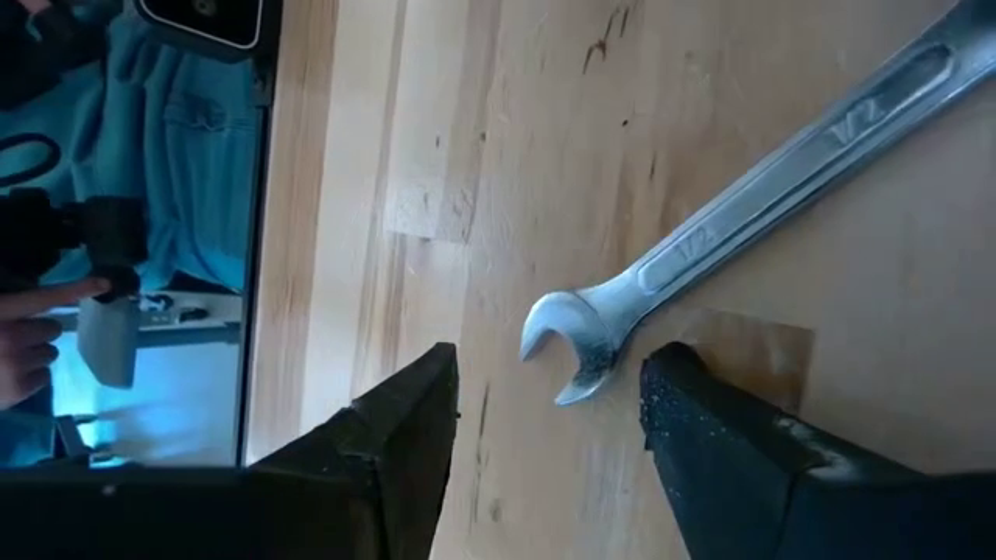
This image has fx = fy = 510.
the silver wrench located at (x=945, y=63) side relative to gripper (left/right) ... right
